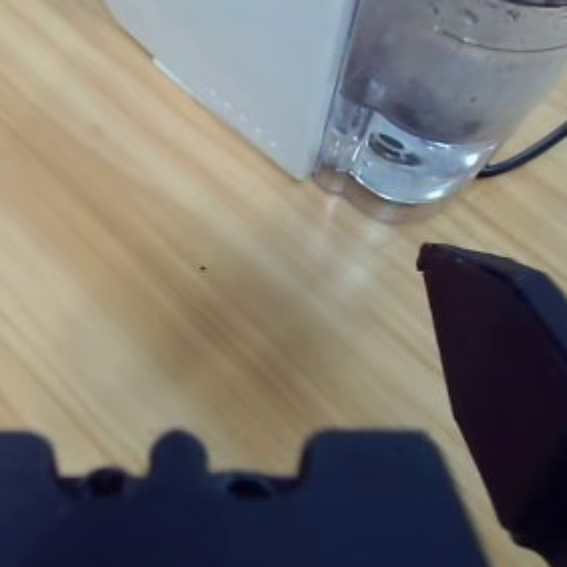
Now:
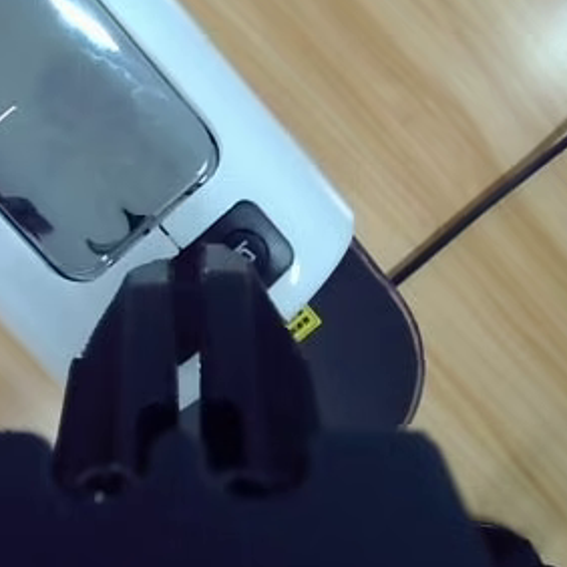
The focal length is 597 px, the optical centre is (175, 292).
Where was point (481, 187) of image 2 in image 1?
out of view
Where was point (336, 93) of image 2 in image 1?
out of view
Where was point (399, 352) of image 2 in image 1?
out of view
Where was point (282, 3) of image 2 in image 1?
out of view
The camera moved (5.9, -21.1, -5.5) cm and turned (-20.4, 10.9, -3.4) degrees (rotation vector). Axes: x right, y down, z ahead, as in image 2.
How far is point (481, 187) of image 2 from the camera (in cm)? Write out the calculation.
In image 1: out of view, so can't triangulate
Estimated depth ≈ 37.7 cm
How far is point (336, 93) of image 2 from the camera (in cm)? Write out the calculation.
In image 1: out of view, so can't triangulate
Estimated depth ≈ 36.5 cm
